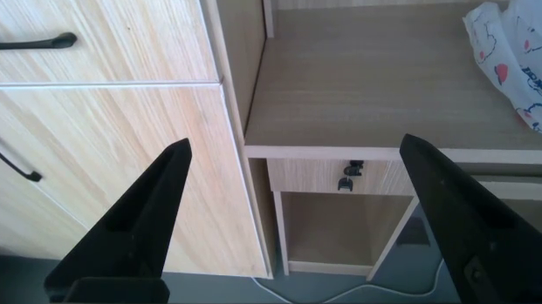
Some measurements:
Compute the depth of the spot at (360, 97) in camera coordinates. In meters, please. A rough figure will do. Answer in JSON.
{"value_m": 0.47}

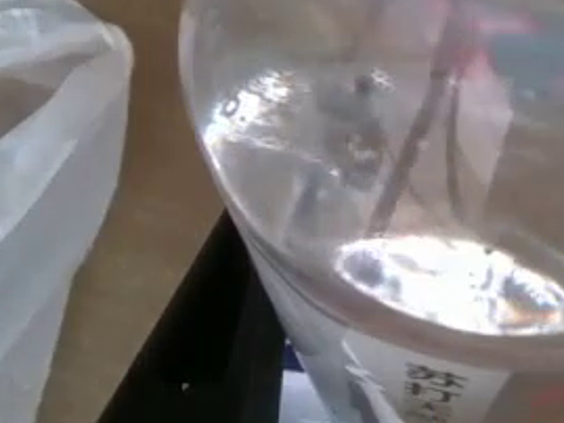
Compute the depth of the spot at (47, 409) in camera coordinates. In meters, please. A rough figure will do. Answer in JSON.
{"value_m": 0.35}

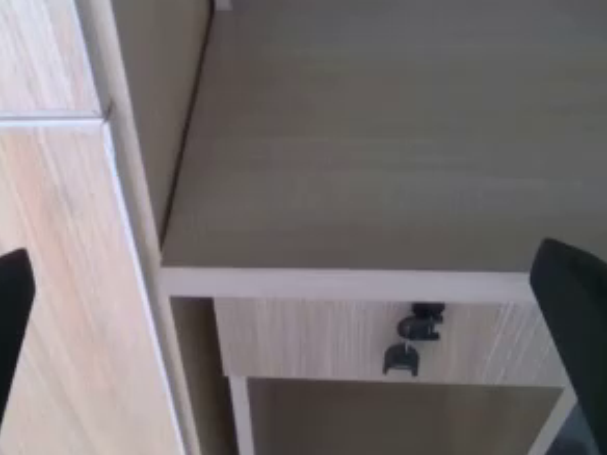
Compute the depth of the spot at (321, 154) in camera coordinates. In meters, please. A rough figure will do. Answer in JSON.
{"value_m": 0.49}

